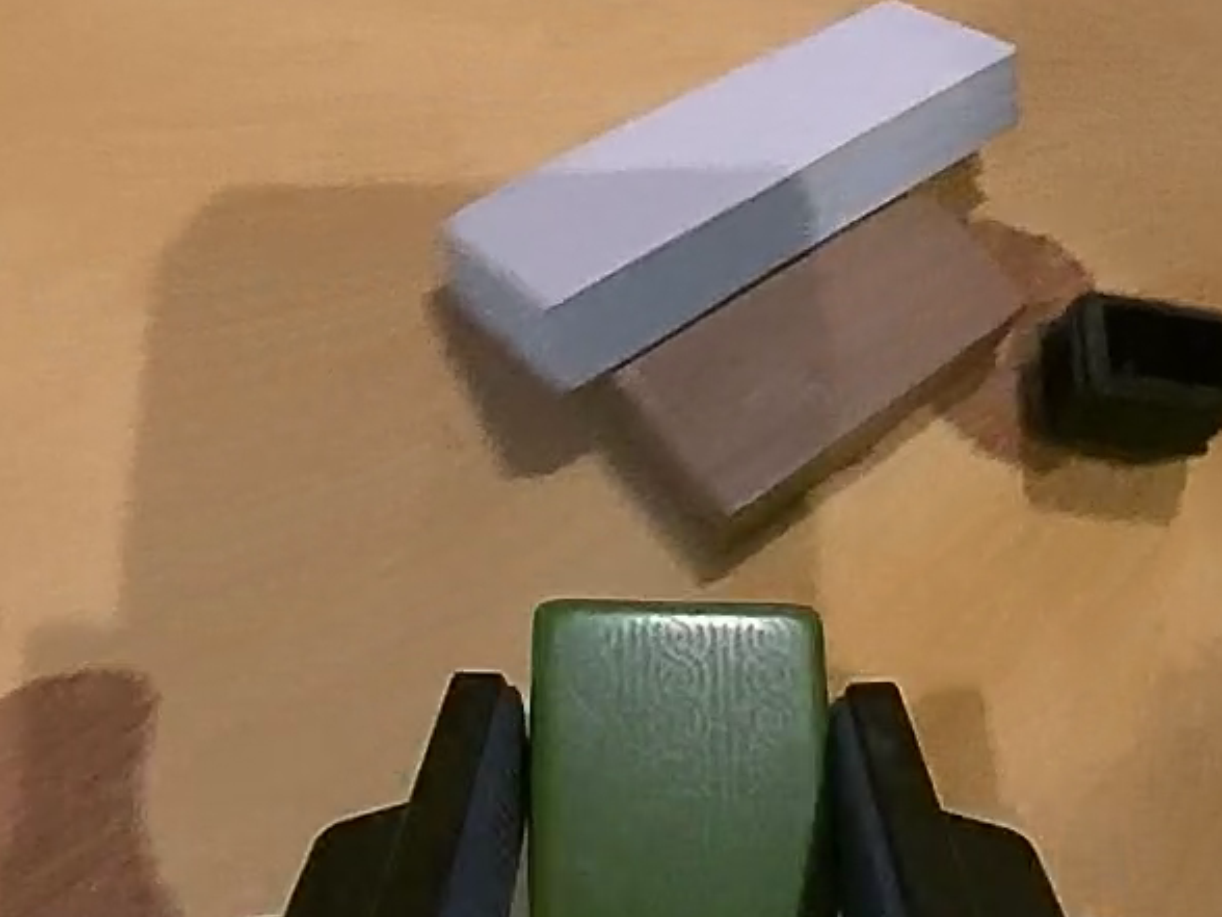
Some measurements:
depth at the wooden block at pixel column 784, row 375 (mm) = 175
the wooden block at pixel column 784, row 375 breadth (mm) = 26
